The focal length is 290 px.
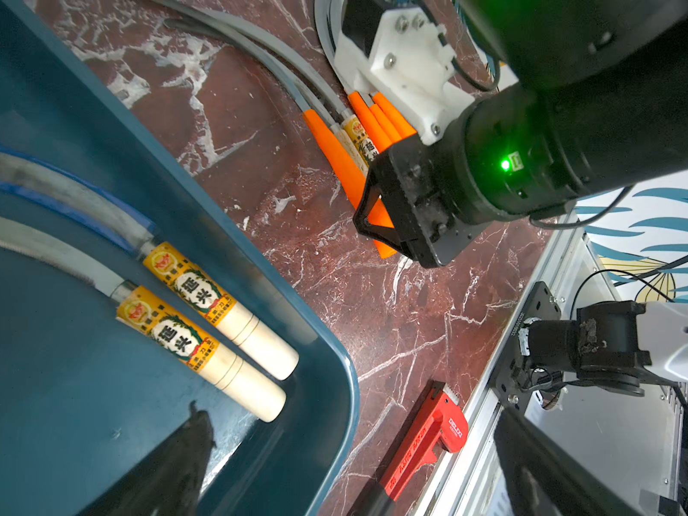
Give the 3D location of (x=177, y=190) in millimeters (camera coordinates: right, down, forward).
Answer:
(-98, -37, 174)

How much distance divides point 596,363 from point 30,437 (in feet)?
1.57

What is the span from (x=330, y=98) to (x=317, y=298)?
0.20 m

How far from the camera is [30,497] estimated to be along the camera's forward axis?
0.17 metres

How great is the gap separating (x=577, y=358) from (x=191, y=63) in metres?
0.50

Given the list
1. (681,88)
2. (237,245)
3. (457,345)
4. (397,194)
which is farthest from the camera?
(457,345)

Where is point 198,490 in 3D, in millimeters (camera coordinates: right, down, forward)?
(-43, 65, 87)

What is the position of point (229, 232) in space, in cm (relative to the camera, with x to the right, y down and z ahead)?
(-6.8, -1.4, 17.4)

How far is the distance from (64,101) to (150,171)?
0.221 feet

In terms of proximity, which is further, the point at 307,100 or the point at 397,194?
the point at 307,100

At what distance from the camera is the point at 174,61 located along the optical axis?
246mm

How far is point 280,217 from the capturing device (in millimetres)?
270

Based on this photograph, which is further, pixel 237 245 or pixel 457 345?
pixel 457 345

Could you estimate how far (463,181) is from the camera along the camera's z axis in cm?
13.9

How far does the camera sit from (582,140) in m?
0.10

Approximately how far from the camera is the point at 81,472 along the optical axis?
178 mm

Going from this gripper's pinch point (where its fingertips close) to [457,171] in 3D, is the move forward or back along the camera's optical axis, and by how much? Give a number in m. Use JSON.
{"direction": "forward", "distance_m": 0.045}

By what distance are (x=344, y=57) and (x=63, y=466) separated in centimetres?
28.4

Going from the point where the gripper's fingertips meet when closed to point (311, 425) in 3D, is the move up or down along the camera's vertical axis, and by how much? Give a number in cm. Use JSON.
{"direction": "down", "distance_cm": 6.5}

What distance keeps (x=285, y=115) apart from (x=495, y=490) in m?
0.46

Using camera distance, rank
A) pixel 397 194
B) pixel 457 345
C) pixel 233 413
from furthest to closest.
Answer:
1. pixel 457 345
2. pixel 233 413
3. pixel 397 194

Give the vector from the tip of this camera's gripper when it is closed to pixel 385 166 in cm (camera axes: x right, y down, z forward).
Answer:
(1.8, -9.4, 5.1)

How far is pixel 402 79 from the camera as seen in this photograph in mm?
164

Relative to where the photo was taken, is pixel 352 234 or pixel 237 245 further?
pixel 352 234

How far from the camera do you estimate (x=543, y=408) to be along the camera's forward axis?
410 mm

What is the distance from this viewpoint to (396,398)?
299 mm

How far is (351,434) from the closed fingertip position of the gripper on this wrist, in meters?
0.11
